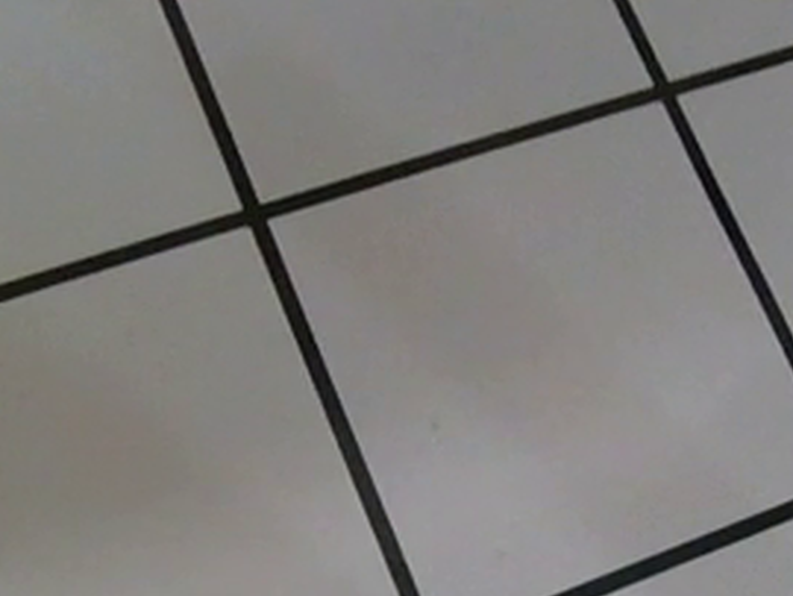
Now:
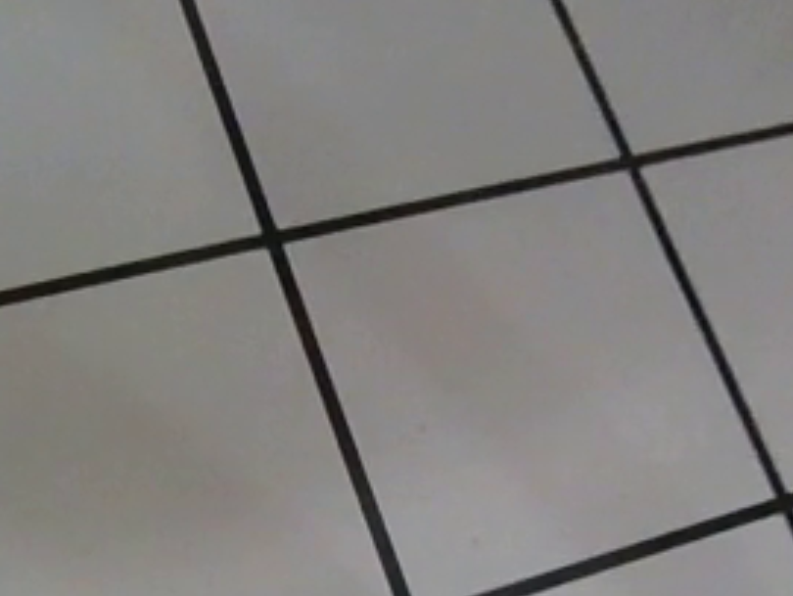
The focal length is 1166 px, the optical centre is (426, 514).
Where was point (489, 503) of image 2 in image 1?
[515, 507]
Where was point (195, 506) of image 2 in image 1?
[182, 534]
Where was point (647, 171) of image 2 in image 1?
[685, 100]
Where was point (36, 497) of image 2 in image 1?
[4, 536]
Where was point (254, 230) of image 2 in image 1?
[233, 206]
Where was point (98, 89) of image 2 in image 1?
[46, 52]
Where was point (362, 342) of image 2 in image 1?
[363, 328]
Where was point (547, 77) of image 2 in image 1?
out of view
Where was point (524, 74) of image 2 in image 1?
out of view
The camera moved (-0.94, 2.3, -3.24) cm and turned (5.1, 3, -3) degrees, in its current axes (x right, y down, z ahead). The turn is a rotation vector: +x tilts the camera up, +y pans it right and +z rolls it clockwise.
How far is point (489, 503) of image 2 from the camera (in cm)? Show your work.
In image 1: (515, 507)
Lens distortion: small
Without the rotation = (515, 507) rotated by (-5.1, -3, 3) degrees = (452, 614)
Parallax in y = 614 - 503 = 111 px
Pixels from centre = 614 - 514 = 100 px
Depth = (focal length · move down - pixels from centre · move ahead) / parallax = (1166 · 2.3 - 100 · (-3.24)) / 111 = (2681.8 - (-324)) / 111 = 3005.8 / 111 = 27.1 cm
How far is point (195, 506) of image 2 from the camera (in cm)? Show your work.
In image 1: (182, 534)
Lens distortion: small
Without the rotation = (182, 534) rotated by (-5.1, -3, 3) degrees = (113, 624)
Parallax in y = 624 - 506 = 118 px
Pixels from centre = 624 - 514 = 110 px
Depth = (focal length · move down - pixels from centre · move ahead) / parallax = (1166 · 2.3 - 110 · (-3.24)) / 118 = (2681.8 - (-356.4)) / 118 = 3038.2 / 118 = 25.7 cm
